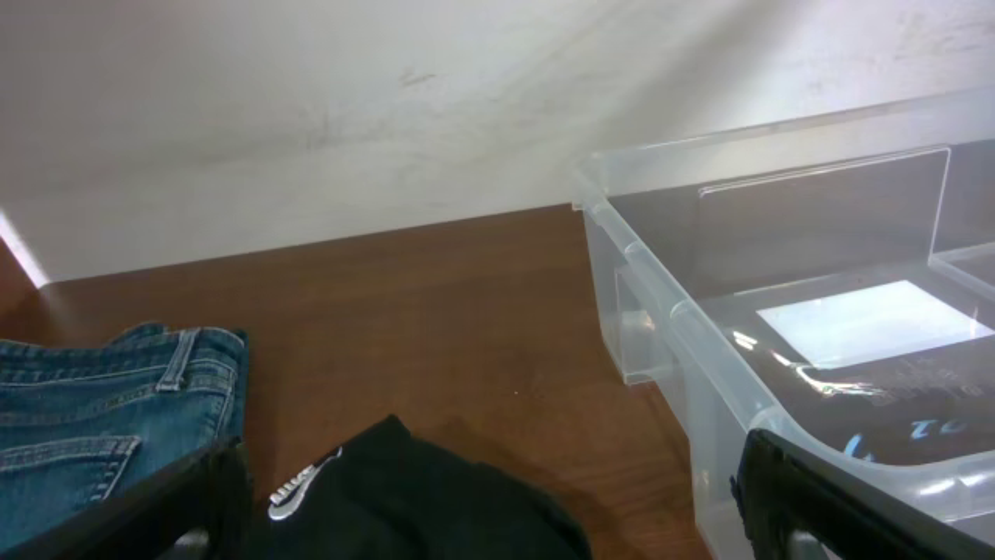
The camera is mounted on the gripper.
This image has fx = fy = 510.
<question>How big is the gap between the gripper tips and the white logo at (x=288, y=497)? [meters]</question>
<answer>0.182 meters.</answer>
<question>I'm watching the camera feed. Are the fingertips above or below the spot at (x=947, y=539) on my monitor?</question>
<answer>In the picture, the fingertips are above the spot at (x=947, y=539).</answer>
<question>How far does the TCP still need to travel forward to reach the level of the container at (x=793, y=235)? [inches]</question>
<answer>Approximately 11.3 inches.</answer>
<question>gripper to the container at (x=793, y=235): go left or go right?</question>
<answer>From what I can see, right.</answer>
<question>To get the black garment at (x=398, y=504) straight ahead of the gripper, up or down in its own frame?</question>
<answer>Move the gripper down.</answer>
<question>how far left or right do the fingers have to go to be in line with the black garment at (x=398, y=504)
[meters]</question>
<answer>About 0.047 meters to the left, I think.</answer>
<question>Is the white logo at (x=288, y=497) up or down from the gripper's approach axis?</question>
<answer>For pointing at the white logo at (x=288, y=497), the required vertical shift in gripper coordinates is down.</answer>
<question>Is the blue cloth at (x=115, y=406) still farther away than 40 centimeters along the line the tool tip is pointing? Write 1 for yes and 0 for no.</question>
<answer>0</answer>
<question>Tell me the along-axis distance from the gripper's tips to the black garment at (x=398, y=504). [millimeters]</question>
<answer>I'd say 96 millimeters.</answer>
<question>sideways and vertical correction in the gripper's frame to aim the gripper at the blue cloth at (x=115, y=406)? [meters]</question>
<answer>It's 0.254 meters to the left and 0.148 meters down in the gripper's frame.</answer>
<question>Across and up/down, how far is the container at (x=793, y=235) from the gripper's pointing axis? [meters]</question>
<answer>In the gripper's own frame, pointing the fingers straight at the container at (x=793, y=235) calls for a shift of 0.224 meters to the right and 0.064 meters down.</answer>
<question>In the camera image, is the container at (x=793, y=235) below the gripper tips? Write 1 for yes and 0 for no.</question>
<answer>0.</answer>
